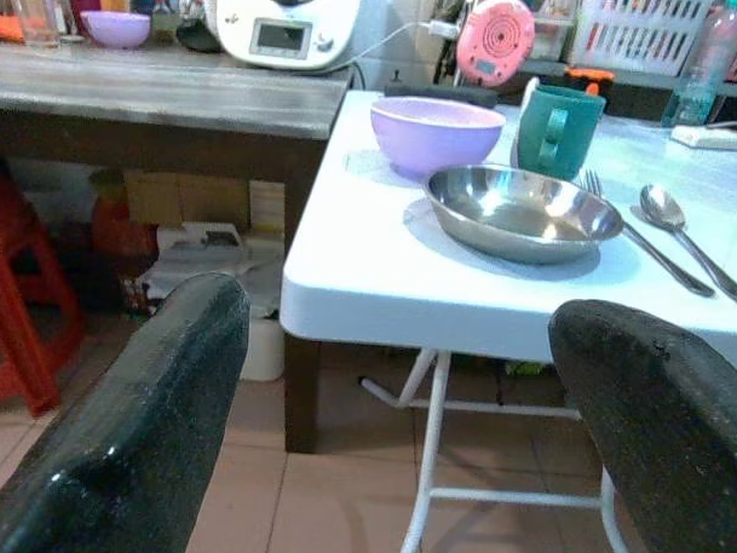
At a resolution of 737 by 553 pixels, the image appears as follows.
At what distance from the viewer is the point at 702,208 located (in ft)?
1.67

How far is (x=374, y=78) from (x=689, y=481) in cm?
130.5

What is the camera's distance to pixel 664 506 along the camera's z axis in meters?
0.07

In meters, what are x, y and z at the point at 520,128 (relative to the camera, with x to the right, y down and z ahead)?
(0.161, -0.155, 0.513)

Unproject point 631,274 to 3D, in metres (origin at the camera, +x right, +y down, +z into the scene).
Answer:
(0.196, -0.002, 0.361)

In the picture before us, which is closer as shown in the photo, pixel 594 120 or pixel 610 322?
pixel 610 322

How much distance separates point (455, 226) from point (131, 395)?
327 millimetres

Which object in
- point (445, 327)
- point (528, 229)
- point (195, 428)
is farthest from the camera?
point (528, 229)

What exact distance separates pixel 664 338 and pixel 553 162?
43.8 centimetres

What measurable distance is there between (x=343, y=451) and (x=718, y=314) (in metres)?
0.82

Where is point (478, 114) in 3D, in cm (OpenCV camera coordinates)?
(12.2, -17.9, 54.0)

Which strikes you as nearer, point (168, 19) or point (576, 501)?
point (576, 501)

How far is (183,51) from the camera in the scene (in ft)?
3.56

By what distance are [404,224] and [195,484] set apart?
0.34 metres

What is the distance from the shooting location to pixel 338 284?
0.32 meters

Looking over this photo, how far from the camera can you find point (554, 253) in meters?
0.35

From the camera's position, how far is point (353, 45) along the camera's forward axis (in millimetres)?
1215

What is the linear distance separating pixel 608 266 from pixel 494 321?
116 mm

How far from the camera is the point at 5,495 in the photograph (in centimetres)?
5.4

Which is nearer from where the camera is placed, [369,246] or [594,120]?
[369,246]

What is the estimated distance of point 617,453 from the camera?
80 millimetres

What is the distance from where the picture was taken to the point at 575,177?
499 millimetres

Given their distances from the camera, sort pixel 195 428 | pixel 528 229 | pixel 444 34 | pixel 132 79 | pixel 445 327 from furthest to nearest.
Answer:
pixel 444 34 → pixel 132 79 → pixel 528 229 → pixel 445 327 → pixel 195 428
